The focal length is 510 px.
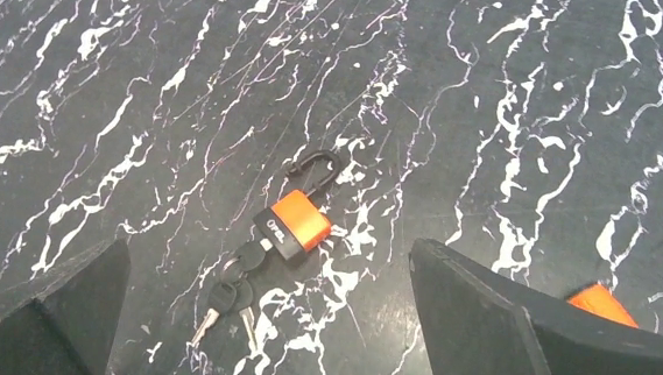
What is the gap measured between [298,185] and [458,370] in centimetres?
29.3

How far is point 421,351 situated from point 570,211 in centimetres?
13.9

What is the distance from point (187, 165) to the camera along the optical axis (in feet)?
1.39

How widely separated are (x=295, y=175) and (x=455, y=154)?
122 millimetres

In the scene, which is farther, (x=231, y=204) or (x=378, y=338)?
(x=231, y=204)

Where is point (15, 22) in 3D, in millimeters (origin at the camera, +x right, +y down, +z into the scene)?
(-359, -188, 535)

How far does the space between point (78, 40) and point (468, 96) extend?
1.298ft

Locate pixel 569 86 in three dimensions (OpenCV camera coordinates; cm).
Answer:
(17.6, -7.6, 39.7)

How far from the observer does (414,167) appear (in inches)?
15.37

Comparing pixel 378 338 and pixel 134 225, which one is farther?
pixel 134 225

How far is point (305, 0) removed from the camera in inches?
18.66

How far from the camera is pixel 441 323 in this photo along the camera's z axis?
0.411 feet

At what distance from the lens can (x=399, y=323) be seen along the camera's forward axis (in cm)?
34.8

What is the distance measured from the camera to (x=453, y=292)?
4.59 inches

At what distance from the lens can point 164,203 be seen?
1.353 ft

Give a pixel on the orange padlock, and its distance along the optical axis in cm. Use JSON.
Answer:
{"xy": [301, 223], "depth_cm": 36.3}

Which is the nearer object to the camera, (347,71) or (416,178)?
(416,178)

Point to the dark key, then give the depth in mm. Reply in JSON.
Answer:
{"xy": [253, 255], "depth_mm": 365}

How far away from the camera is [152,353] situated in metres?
0.36
